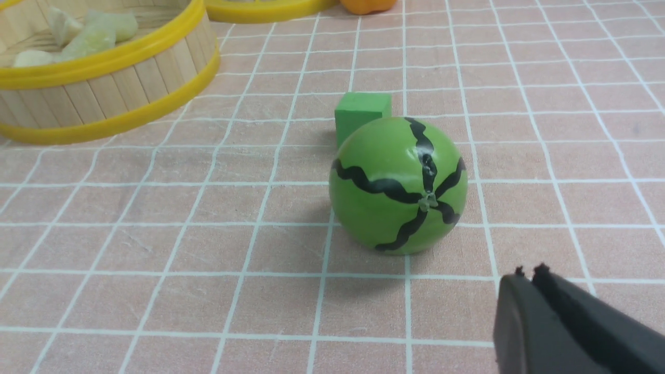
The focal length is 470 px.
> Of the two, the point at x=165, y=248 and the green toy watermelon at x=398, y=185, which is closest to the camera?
the green toy watermelon at x=398, y=185
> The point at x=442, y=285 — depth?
0.263 meters
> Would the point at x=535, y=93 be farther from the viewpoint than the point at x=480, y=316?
yes
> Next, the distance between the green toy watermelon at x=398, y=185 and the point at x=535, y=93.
0.215 meters
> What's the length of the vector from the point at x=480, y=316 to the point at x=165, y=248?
0.196 meters
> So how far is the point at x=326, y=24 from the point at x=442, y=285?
0.359 meters
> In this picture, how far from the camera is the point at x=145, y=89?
0.398 meters
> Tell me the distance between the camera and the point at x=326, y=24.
0.522 meters
